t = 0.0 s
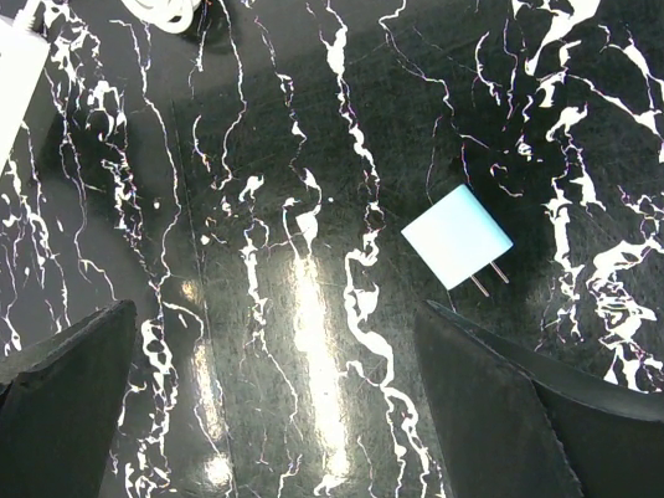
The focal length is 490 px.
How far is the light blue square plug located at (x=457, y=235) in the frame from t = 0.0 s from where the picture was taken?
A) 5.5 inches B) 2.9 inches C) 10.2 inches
C)
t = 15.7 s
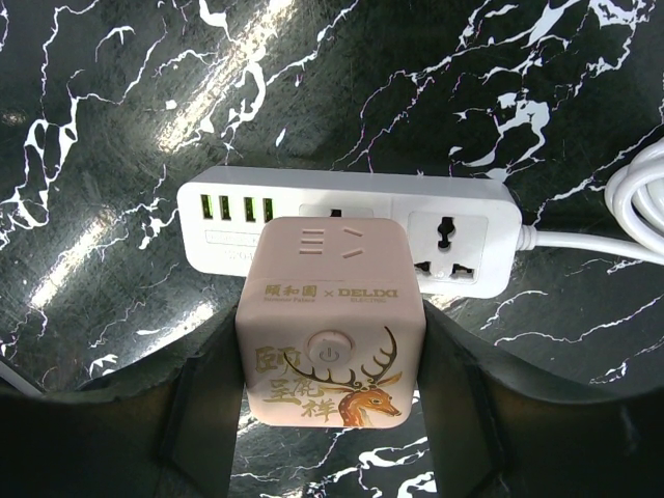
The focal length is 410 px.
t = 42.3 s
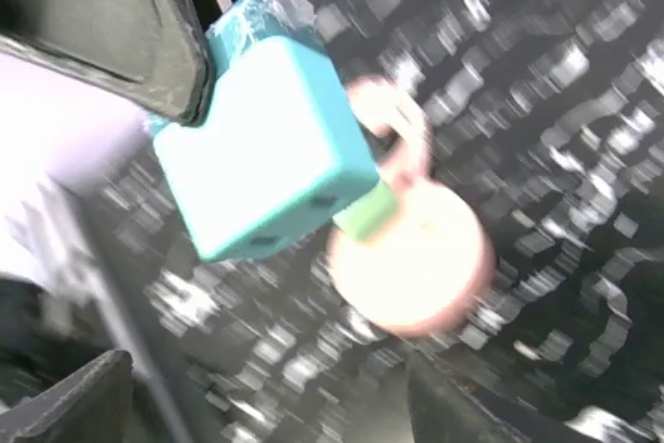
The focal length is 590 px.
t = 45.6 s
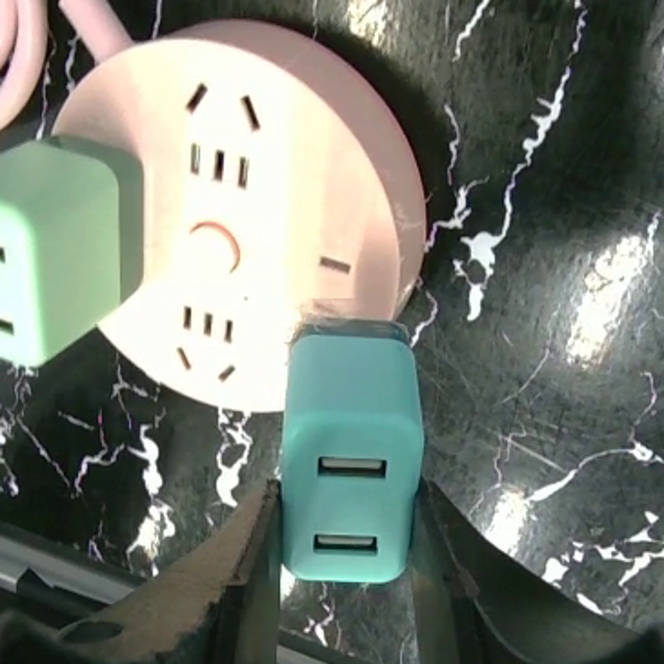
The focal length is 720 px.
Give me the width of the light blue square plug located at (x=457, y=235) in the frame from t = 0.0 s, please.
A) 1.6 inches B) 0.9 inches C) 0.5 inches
A)
